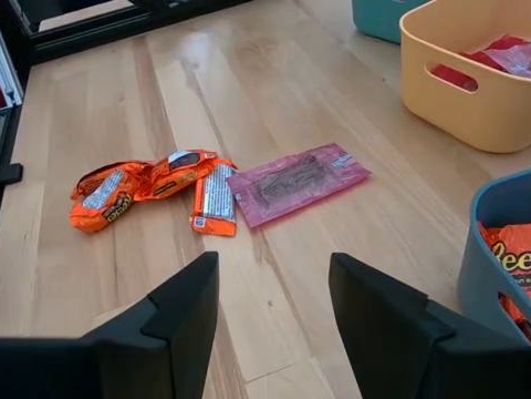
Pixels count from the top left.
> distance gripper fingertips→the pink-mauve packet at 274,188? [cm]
about 20.4 centimeters
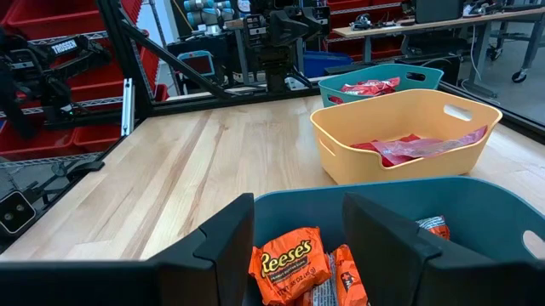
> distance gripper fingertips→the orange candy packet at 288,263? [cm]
about 11.9 centimeters
